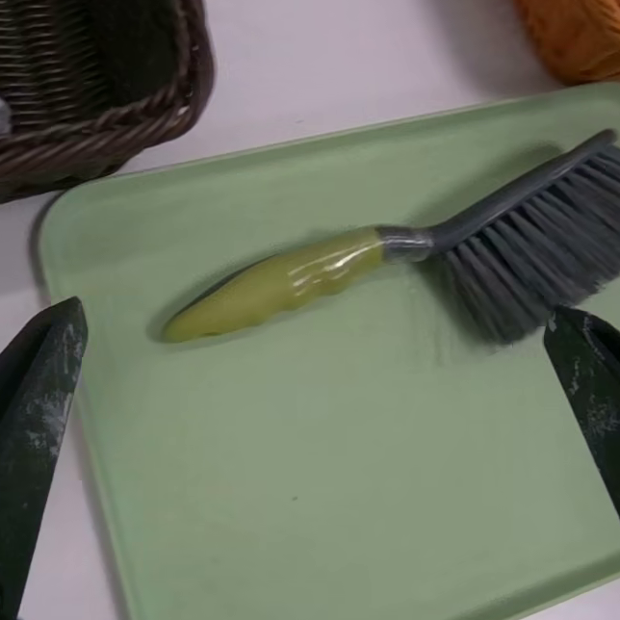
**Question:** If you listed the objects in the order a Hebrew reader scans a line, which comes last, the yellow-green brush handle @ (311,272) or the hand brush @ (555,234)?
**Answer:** the yellow-green brush handle

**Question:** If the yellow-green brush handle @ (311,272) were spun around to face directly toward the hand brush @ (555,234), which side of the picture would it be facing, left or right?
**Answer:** right

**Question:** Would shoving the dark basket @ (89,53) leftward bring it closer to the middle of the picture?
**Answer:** no

